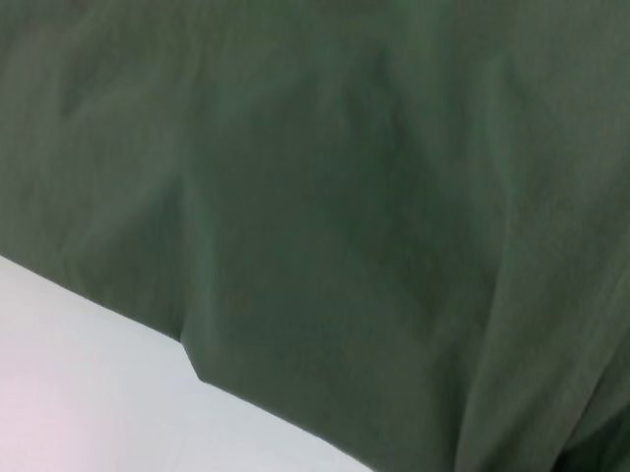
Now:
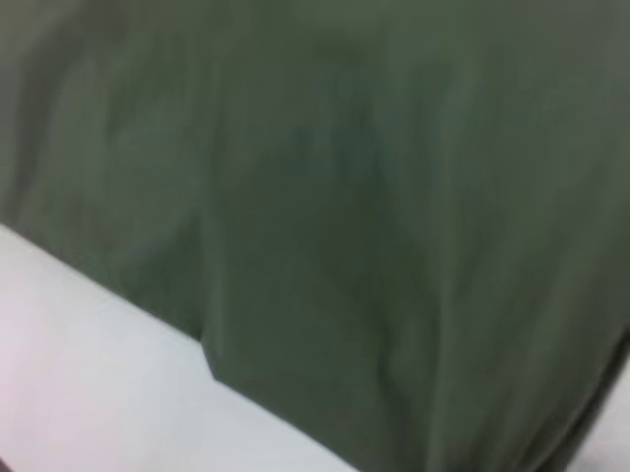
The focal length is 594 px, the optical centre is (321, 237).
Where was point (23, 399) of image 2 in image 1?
out of view
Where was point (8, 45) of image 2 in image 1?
out of view
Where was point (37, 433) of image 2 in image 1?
out of view
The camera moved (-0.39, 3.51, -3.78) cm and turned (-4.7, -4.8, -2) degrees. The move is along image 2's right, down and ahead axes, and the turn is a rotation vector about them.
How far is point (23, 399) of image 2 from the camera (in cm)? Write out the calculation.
In image 1: out of view, so can't triangulate
Depth by eye ~ 37.5 cm
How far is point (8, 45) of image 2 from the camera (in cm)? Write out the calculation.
In image 1: out of view, so can't triangulate
Depth by eye ~ 46.5 cm
